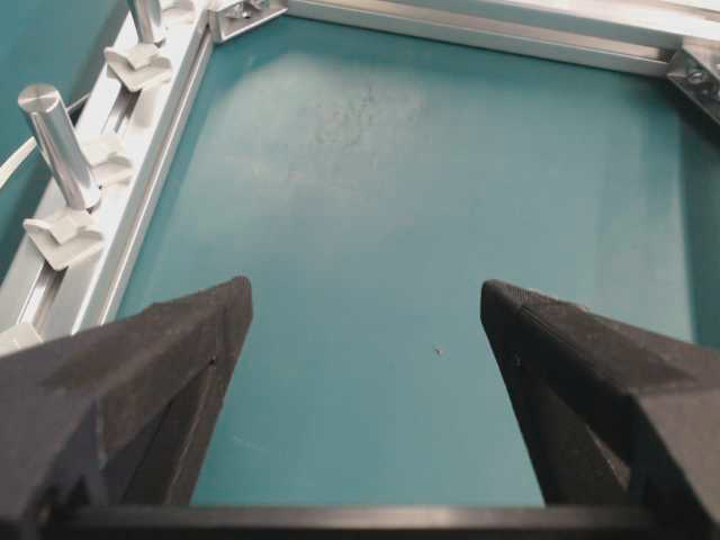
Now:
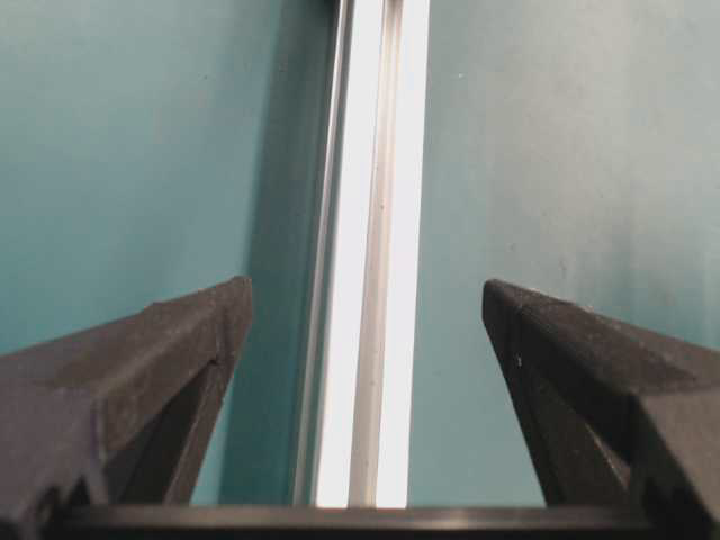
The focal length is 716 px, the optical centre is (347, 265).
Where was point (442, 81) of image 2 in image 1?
out of view
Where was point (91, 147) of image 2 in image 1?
hidden
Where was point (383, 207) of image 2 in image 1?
out of view
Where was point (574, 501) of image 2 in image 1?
on the gripper
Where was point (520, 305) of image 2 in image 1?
on the gripper
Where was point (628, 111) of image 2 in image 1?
out of view
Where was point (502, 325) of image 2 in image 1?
on the gripper
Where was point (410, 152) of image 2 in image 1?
out of view
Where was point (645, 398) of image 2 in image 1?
on the gripper
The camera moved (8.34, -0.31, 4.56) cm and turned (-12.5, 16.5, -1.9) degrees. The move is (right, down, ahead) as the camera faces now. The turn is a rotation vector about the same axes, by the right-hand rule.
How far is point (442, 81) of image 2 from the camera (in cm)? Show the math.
In image 1: out of view, so can't triangulate
Depth ~ 29.7 cm
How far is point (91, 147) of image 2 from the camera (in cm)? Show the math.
In image 1: hidden, so can't triangulate
Depth ~ 24.1 cm
